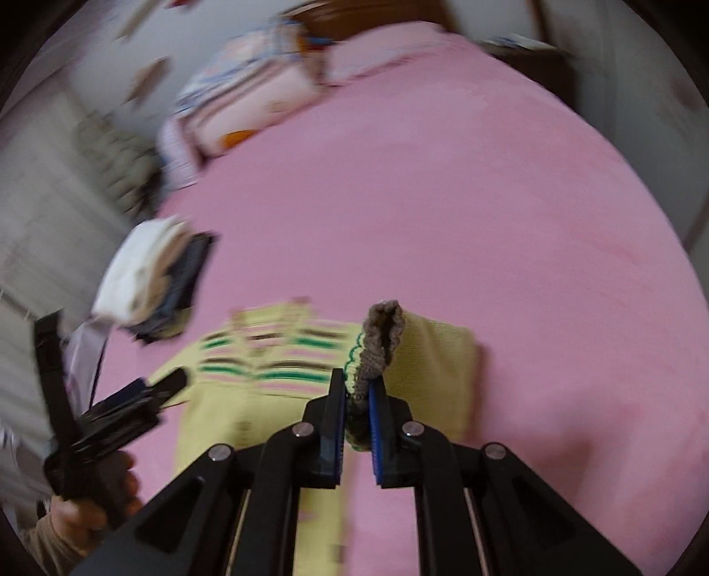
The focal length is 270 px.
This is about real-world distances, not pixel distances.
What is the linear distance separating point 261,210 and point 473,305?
522mm

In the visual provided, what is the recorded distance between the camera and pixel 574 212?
264mm

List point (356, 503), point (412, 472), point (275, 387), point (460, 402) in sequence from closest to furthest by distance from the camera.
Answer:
point (412, 472) < point (460, 402) < point (356, 503) < point (275, 387)

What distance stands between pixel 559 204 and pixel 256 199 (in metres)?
0.660

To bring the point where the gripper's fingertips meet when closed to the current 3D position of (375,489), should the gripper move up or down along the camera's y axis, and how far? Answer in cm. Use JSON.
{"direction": "down", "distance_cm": 15.2}

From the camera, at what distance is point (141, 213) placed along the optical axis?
4.823ft

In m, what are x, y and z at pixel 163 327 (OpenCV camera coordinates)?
(-0.433, 0.051, 0.500)

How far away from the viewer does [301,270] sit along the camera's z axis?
427 millimetres

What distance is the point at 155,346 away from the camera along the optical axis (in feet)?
1.817

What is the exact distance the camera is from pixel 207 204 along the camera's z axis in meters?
0.811

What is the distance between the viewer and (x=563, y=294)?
234 mm

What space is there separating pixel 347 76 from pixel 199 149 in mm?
805

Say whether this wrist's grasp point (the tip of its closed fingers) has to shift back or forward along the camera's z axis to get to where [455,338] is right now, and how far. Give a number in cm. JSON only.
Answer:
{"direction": "forward", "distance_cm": 9.6}

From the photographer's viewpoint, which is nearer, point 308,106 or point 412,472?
point 412,472

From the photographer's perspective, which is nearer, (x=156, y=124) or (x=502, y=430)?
(x=502, y=430)

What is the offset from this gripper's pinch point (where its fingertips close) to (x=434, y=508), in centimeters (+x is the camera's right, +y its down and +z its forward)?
(1.6, 0.9, -8.3)

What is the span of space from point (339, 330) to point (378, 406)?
24.8 centimetres

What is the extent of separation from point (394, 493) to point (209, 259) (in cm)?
62.6

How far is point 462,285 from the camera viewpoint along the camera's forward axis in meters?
0.298

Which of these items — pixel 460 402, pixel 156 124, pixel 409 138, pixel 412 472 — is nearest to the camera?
pixel 412 472

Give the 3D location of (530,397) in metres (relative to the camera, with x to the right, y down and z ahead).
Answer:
(0.167, 0.088, 0.209)

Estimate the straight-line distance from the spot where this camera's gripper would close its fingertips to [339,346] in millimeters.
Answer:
198

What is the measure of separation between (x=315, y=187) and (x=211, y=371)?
41.6 cm

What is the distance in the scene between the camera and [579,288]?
22.7 cm

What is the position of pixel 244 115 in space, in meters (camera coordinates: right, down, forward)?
(-0.475, -0.811, 0.885)

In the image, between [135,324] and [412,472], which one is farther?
[135,324]

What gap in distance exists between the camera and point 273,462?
0.062m
